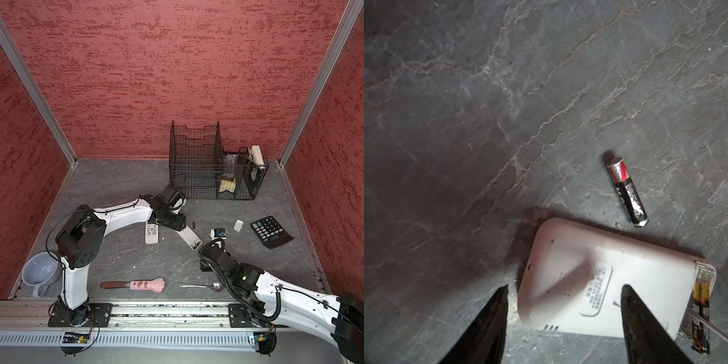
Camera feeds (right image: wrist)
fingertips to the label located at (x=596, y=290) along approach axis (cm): 1.4
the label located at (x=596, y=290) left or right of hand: right
